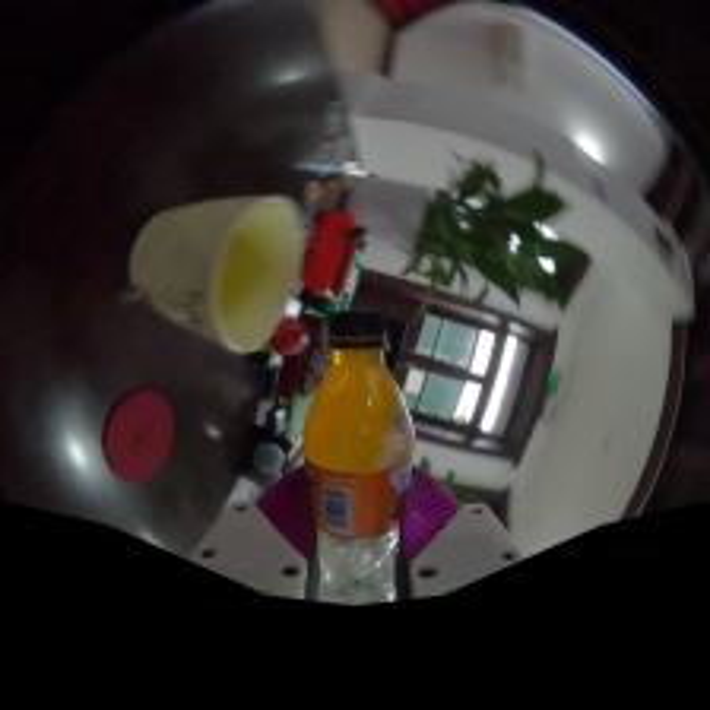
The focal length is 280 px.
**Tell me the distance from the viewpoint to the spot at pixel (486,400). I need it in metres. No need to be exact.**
about 3.4 metres

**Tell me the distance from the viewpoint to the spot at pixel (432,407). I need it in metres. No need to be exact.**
about 3.6 metres

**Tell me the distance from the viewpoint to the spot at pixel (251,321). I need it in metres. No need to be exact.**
about 0.2 metres

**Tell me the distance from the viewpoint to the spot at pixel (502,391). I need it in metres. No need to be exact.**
about 3.4 metres

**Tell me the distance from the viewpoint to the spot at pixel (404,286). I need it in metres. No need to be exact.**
about 3.4 metres

